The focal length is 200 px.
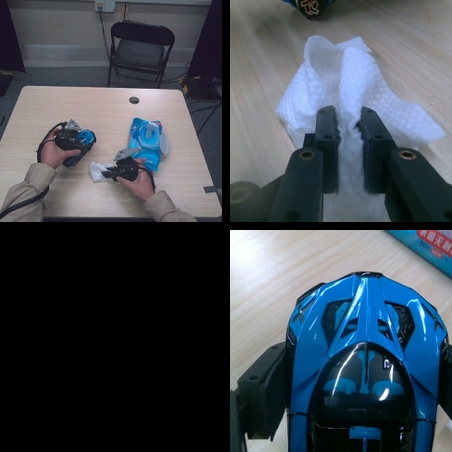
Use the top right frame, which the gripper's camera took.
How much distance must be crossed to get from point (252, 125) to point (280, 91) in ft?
0.100

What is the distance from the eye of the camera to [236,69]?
0.551ft

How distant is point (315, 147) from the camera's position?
72mm

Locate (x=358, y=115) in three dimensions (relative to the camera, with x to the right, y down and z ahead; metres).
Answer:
(0.008, 0.002, 0.090)

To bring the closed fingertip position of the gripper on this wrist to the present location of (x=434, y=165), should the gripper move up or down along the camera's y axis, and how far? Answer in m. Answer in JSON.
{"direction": "down", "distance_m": 0.020}

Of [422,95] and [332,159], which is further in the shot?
[422,95]

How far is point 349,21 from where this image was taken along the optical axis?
6.57 inches

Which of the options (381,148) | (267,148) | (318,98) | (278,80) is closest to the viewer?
(381,148)

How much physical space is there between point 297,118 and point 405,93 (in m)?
0.064

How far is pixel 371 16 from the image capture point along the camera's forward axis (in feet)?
0.539

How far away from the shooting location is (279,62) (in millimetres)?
160

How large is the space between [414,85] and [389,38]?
45 millimetres

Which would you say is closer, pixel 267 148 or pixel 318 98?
pixel 318 98

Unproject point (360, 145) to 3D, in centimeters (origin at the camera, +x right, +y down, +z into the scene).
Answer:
(0.8, 1.4, 8.2)

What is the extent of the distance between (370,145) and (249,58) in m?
0.147

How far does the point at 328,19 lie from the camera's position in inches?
6.85

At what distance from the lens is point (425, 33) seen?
143 millimetres

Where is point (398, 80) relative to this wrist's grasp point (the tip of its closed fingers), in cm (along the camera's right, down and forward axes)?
(3.5, -2.5, 1.6)

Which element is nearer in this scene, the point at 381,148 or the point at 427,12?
the point at 381,148

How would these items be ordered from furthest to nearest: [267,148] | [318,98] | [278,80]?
[278,80], [267,148], [318,98]

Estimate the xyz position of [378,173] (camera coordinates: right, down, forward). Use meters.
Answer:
(0.013, 0.023, 0.074)

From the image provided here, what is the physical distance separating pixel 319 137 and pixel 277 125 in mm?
66

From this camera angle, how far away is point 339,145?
0.274 ft

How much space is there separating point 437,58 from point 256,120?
0.126m

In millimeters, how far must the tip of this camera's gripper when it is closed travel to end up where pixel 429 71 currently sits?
63

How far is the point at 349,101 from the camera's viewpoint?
0.093 m

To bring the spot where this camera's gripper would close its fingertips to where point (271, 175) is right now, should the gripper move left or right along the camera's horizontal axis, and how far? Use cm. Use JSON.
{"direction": "left", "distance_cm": 4.0}
